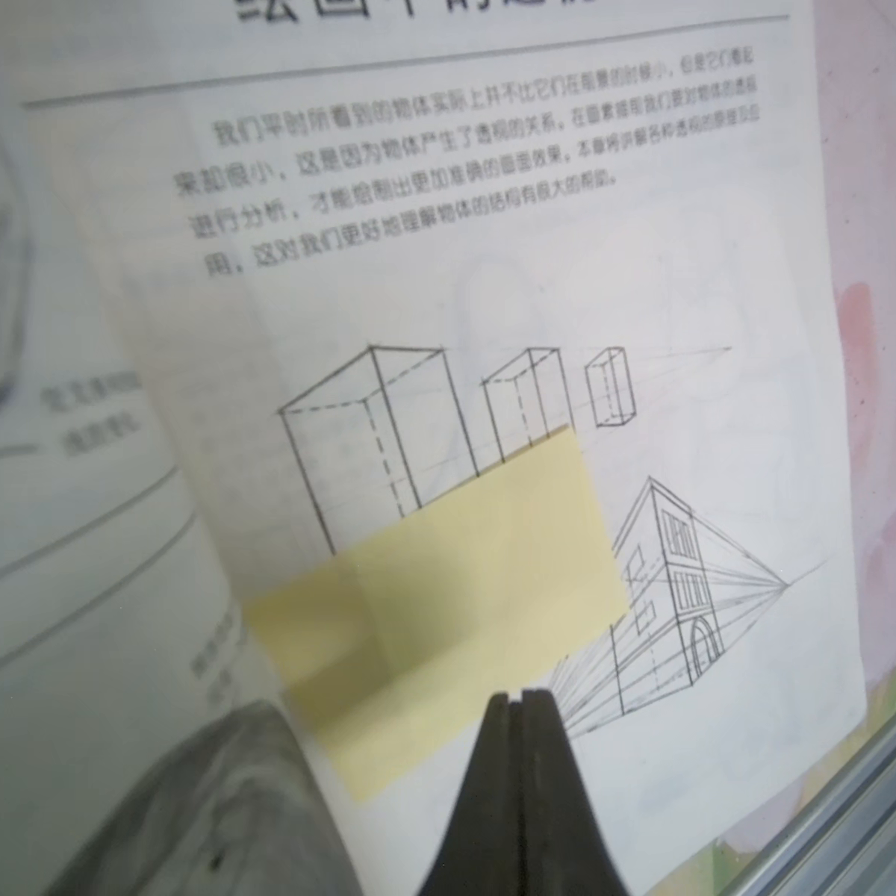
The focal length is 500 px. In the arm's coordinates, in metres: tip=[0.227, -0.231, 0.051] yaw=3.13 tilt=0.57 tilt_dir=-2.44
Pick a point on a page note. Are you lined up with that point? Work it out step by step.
Page note: at (473, 581)
Where the gripper would land: (467, 644)
Error right in the picture ≈ 0.001 m
Error up in the picture ≈ 0.016 m
Picture right, in the arm's axes = (cos(yaw), sin(yaw)) = (cos(3.13), sin(3.13)) = (-1.000, 0.012)
Picture up, in the arm's axes = (-sin(yaw), cos(yaw)) = (-0.012, -1.000)
Move = error right * picture right + error up * picture up = 0.001 * (-1.000, 0.012) + 0.016 * (-0.012, -1.000) = (-0.001, -0.016) m
Target = tip + move = (0.227, -0.231) + (-0.001, -0.016) = (0.226, -0.247) m
Length of the move = sqrt((-0.001)^2 + (-0.016)^2) = 0.016 m
Lined up (within 0.02 m)? 0.016 < 0.02, so yes
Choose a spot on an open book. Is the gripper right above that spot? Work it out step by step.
Open book: at (705, 272)
Where the gripper would land: (467, 644)
Error right in the picture ≈ 0.067 m
Error up in the picture ≈ 0.088 m
Picture right, in the arm's axes = (cos(yaw), sin(yaw)) = (cos(3.13), sin(3.13)) = (-1.000, 0.012)
Picture up, in the arm's axes = (-sin(yaw), cos(yaw)) = (-0.012, -1.000)
Move = error right * picture right + error up * picture up = 0.067 * (-1.000, 0.012) + 0.088 * (-0.012, -1.000) = (-0.068, -0.087) m
Target = tip + move = (0.227, -0.231) + (-0.068, -0.087) = (0.159, -0.318) m
Length of the move = sqrt((-0.068)^2 + (-0.087)^2) = 0.110 m
Lined up (within 0.02 m)? 0.110 >= 0.02, so no
